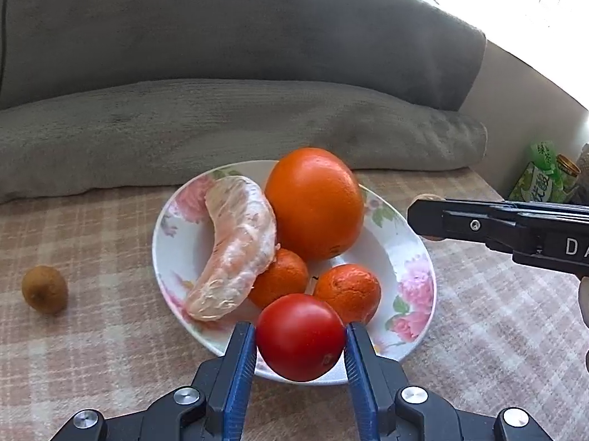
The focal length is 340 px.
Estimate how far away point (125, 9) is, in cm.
18.9
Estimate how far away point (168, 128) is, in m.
0.239
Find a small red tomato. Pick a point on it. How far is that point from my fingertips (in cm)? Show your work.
Where the fingertips would meet: at (300, 332), depth: about 13.1 cm
Small red tomato: at (299, 334), depth: about 10.9 cm
Forward = object depth - fingertip depth = 10.9 - 13.1 = -2.2 cm
Right of the fingertips: about 0.0 cm
Down from the fingertips: about -0.5 cm
Total distance = sqrt(forward^2 + right^2 + down^2) = sqrt((-2.2)^2 + 0.0^2 + (-0.5)^2) = 2.3 cm
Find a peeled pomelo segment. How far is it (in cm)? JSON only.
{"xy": [243, 218], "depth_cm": 17.5}
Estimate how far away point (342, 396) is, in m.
0.176
